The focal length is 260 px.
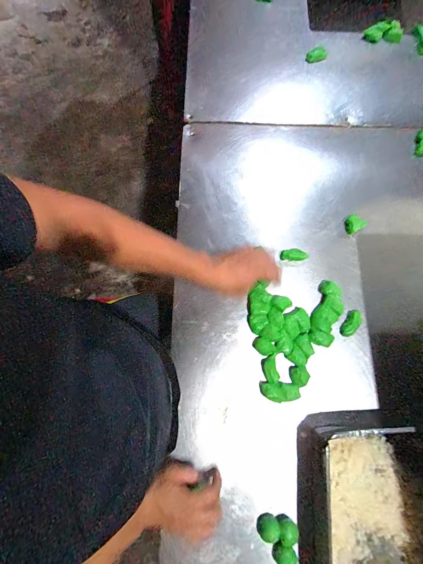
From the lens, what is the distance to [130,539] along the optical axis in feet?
1.265

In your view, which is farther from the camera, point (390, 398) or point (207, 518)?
point (390, 398)

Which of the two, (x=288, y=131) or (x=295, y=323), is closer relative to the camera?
(x=295, y=323)

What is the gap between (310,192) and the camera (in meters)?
0.612

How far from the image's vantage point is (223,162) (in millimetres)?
626

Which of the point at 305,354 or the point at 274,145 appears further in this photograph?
the point at 274,145

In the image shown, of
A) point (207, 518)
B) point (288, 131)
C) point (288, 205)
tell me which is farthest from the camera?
point (288, 131)

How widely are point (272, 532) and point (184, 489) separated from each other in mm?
169

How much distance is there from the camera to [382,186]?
0.622 m

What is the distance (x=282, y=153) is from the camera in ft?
2.116

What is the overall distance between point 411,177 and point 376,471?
630mm

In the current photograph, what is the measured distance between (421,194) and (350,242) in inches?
8.61

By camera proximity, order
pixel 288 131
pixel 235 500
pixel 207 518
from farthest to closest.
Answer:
pixel 288 131 → pixel 235 500 → pixel 207 518

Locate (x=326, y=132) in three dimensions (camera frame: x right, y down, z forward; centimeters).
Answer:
(29.2, -38.0, 67.2)

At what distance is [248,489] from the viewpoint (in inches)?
18.18

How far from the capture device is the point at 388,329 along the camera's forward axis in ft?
1.726

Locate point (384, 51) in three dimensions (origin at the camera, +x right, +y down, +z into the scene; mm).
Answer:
(480, -640, 731)

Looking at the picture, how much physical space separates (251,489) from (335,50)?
41.69 inches

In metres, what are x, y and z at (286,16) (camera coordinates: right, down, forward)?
(0.230, -0.812, 0.805)

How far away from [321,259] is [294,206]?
13.5cm

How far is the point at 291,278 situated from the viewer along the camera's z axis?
55.9 centimetres

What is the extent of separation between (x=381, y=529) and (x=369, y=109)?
2.946 feet

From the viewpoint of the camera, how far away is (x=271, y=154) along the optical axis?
641mm
